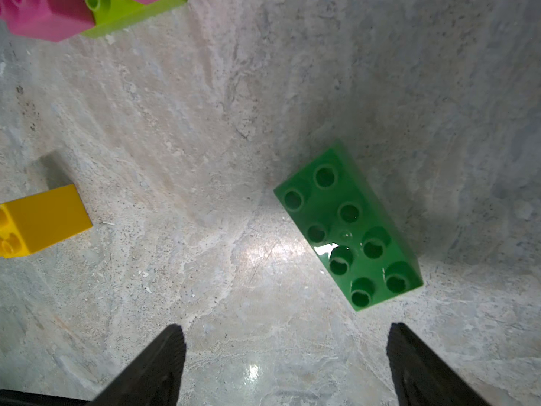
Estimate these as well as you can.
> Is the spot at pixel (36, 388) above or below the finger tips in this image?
The spot at pixel (36, 388) appears below the finger tips in the image.
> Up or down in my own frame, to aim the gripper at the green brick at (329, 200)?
Move the gripper up.
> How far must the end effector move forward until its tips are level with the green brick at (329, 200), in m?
0.028 meters ahead.
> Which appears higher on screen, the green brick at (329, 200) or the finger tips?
The green brick at (329, 200) is higher in the 2D image.
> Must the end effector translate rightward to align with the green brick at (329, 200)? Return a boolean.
True
